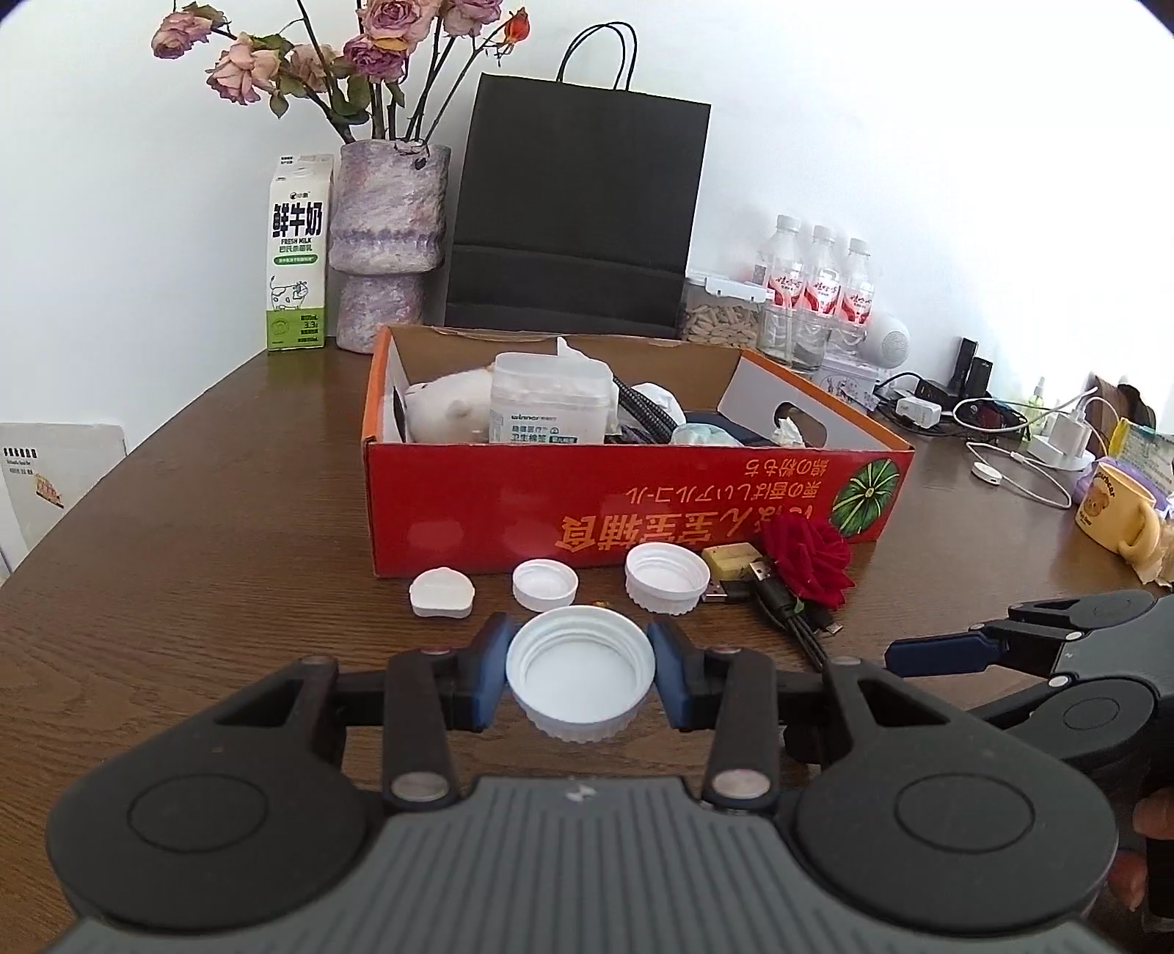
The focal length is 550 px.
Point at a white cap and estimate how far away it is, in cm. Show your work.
Position in the image: (544, 584)
Endpoints: (513, 585), (577, 585)
Size in the image = 577 - 513 = 64 px
Physical size ≈ 3.0 cm
Depth = focal length · physical size / size in the image = 550 · 3.0 / 64 = 25.8 cm
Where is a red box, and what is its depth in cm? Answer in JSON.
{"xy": [475, 508], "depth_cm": 23.9}
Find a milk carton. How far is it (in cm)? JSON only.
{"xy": [299, 194], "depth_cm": 48.6}
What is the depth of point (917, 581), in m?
0.309
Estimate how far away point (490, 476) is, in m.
0.232
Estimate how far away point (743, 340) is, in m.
0.617
